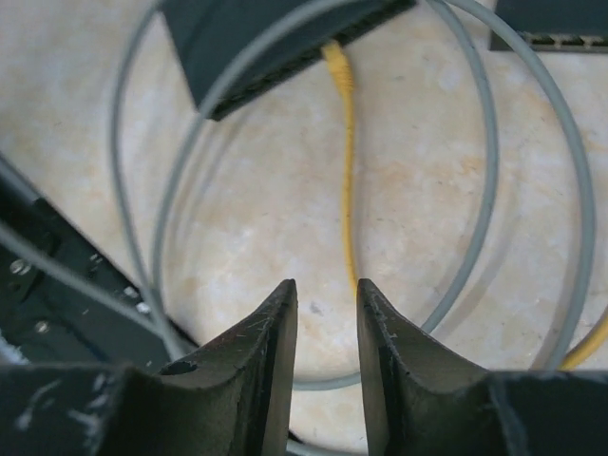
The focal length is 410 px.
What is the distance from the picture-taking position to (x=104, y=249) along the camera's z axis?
1.127 feet

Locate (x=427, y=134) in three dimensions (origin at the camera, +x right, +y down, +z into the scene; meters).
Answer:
(0.076, -0.058, 0.248)

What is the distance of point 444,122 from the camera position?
0.800 feet

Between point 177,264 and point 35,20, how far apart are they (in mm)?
265

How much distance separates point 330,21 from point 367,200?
111 mm

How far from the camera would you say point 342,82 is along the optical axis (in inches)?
9.93

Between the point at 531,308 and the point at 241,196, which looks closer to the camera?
the point at 531,308

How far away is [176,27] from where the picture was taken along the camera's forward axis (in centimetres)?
29.3

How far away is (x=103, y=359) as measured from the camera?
0.333 meters

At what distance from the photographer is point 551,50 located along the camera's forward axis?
0.221 m

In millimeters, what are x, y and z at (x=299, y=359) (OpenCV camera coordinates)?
(-2, 88, 275)

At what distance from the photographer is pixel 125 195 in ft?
1.107

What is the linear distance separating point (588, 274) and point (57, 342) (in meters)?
0.388

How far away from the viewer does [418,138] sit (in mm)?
250

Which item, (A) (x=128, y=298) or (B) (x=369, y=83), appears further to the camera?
(A) (x=128, y=298)

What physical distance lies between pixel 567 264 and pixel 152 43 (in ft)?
1.096
